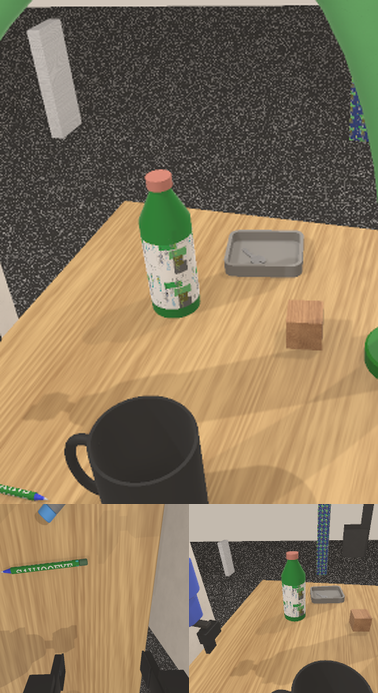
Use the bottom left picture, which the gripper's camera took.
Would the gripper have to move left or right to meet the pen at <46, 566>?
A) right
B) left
B
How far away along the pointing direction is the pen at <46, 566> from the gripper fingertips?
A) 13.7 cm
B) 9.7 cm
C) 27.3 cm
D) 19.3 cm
B
